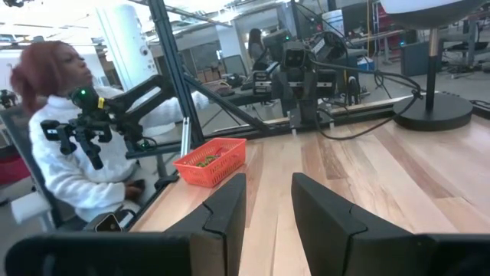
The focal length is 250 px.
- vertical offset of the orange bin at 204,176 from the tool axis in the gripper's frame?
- 19.8 centimeters down
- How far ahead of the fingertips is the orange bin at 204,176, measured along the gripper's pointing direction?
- 36.3 centimeters
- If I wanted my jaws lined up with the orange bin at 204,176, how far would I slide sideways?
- 9.7 centimeters left
